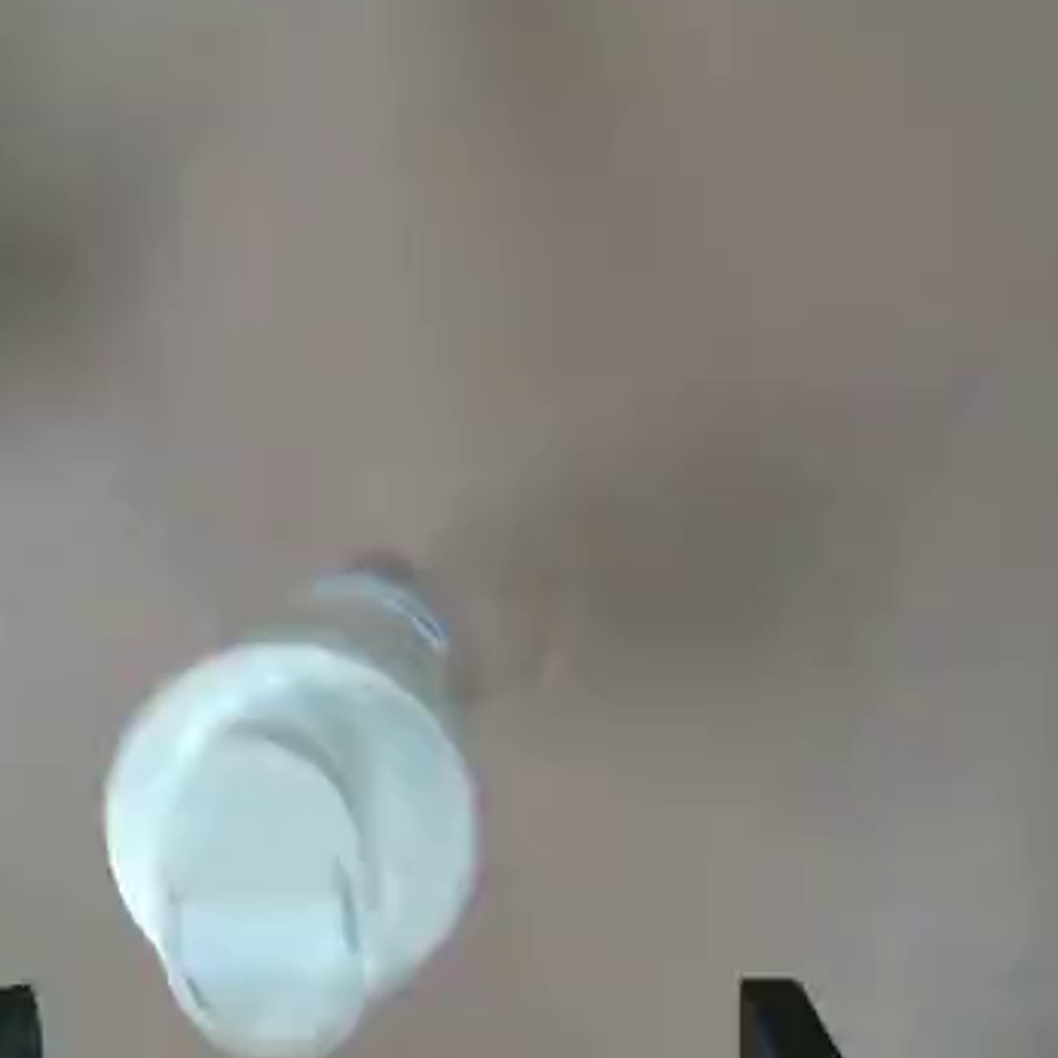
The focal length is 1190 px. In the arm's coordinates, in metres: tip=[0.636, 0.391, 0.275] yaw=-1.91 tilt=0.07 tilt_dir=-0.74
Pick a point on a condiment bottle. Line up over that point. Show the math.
Condiment bottle: pixel (295, 827)
Going straight down, the gripper lands at: (414, 825)
Offset right in the image ≈ -0.022 m
Offset up in the image ≈ 0.005 m
Image right, in the arm's axes = (cos(yaw), sin(yaw)) = (cos(-1.91), sin(-1.91)) = (-0.333, -0.943)
Image up, in the arm's axes = (-sin(yaw), cos(yaw)) = (0.943, -0.333)
Move = offset right * image right + offset up * image up = -0.022 * (-0.333, -0.943) + 0.005 * (0.943, -0.333) = (0.012, 0.019) m
Target = tip + move = (0.636, 0.391) + (0.012, 0.019) = (0.648, 0.410) m
Length of the move = sqrt(0.012^2 + 0.019^2) = 0.022 m
Already lined up (within 0.02 m)? 0.022 >= 0.02, so no
